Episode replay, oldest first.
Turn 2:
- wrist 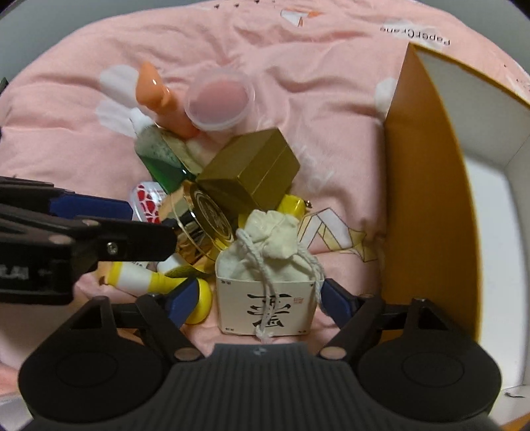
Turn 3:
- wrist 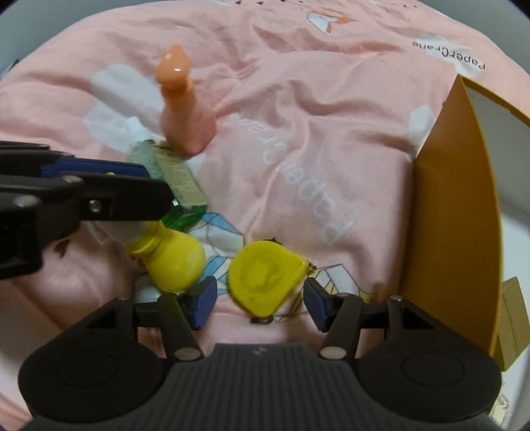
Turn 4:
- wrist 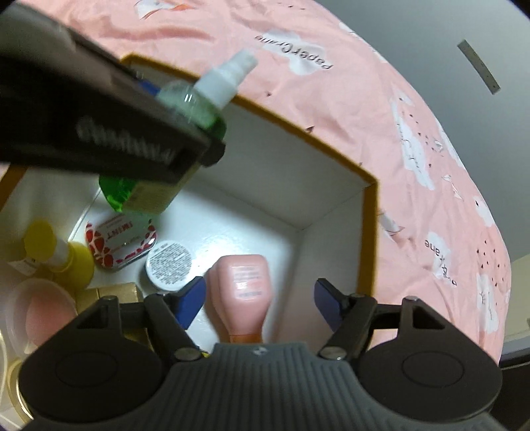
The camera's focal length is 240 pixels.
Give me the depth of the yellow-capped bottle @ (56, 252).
0.110 meters
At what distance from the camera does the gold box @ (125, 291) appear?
0.134 meters
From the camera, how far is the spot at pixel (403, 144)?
0.515 meters
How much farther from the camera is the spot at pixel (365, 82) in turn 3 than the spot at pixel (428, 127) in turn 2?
0.099 meters
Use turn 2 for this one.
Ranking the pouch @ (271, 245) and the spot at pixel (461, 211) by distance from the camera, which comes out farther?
The pouch @ (271, 245)
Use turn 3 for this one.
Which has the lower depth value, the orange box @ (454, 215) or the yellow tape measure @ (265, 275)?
The orange box
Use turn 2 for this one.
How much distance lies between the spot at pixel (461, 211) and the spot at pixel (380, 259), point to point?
0.124 meters
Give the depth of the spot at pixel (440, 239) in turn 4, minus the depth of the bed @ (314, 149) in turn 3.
0.250 meters
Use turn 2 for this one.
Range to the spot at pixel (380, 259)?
0.204 meters
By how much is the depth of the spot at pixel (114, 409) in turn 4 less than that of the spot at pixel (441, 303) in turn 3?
0.071 meters
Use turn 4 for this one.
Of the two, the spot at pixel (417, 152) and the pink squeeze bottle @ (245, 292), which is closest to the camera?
The pink squeeze bottle @ (245, 292)
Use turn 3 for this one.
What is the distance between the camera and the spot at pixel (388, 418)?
0.032 meters
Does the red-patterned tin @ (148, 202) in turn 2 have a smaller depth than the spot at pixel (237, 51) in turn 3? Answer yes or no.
Yes
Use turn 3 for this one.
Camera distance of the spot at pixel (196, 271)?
0.152 meters
